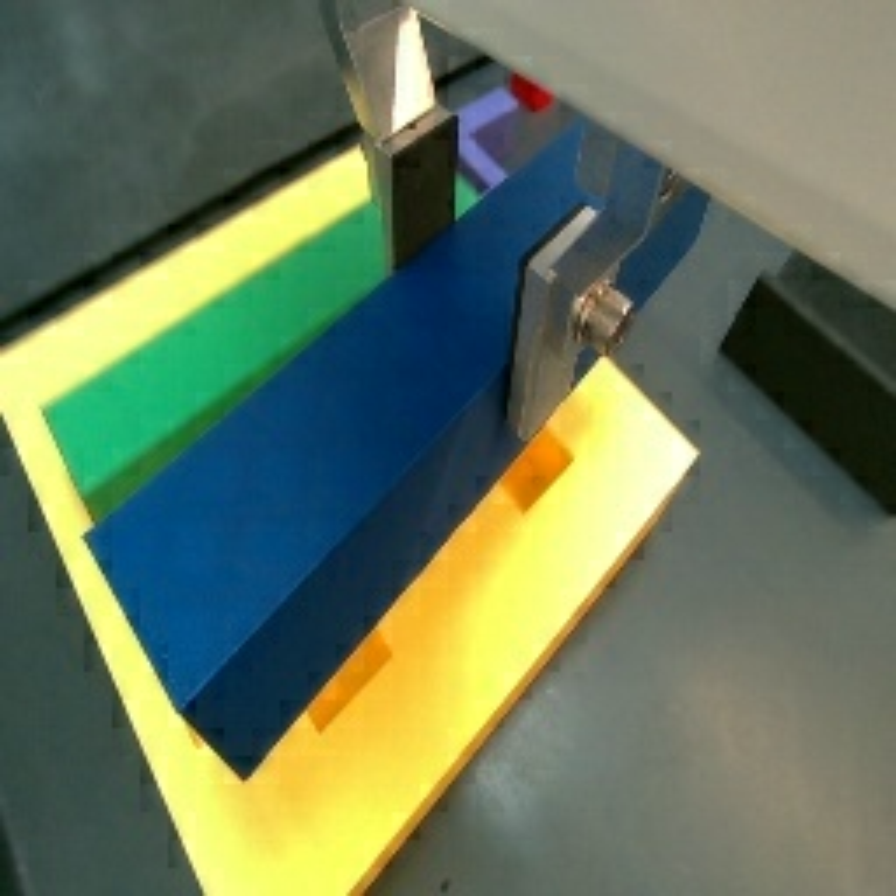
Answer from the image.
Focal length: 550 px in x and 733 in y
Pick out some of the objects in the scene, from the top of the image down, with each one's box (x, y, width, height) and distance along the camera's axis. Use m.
1. red block: [511, 74, 42, 38]; 0.462 m
2. purple plastic part: [458, 88, 60, 104]; 0.367 m
3. yellow board: [0, 154, 696, 742]; 0.205 m
4. green block: [46, 203, 339, 319]; 0.201 m
5. black block: [721, 256, 175, 258]; 0.302 m

